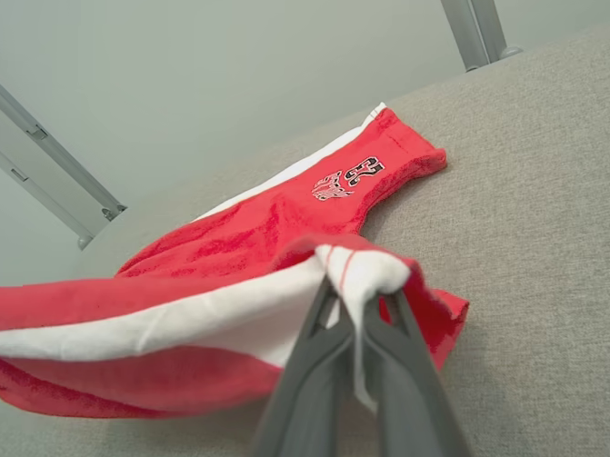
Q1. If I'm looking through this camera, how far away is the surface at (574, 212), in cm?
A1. 22.8 cm

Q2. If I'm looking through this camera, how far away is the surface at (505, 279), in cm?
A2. 22.3 cm

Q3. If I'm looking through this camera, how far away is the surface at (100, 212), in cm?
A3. 112.2 cm

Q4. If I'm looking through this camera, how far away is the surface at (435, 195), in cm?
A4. 29.7 cm

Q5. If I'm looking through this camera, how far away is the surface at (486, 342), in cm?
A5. 20.6 cm

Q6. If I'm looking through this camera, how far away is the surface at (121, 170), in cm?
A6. 107.1 cm

